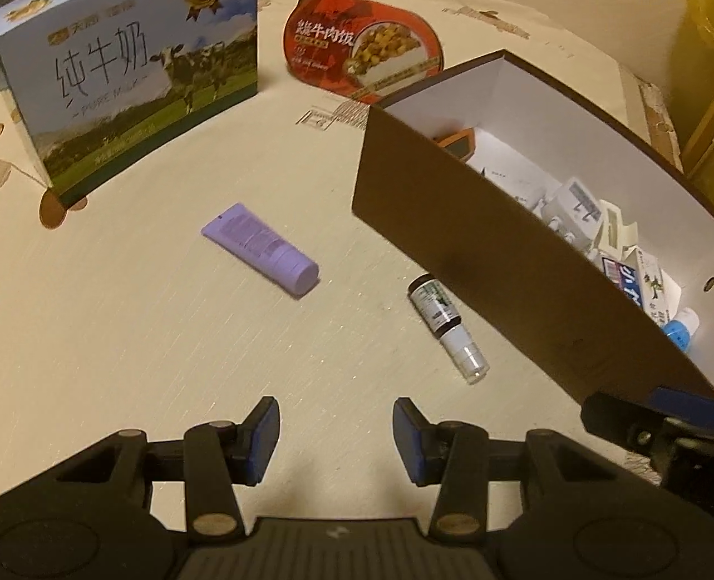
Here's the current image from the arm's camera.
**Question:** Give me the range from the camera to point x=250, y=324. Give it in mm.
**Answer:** Roughly 304 millimetres from the viewpoint.

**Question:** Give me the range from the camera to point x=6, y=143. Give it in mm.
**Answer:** Roughly 381 millimetres from the viewpoint.

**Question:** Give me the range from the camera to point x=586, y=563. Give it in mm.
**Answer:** Roughly 46 millimetres from the viewpoint.

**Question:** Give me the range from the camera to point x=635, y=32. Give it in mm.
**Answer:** Roughly 718 millimetres from the viewpoint.

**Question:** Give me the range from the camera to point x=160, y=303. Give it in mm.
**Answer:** Roughly 301 millimetres from the viewpoint.

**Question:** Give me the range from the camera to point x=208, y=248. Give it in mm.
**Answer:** Roughly 334 millimetres from the viewpoint.

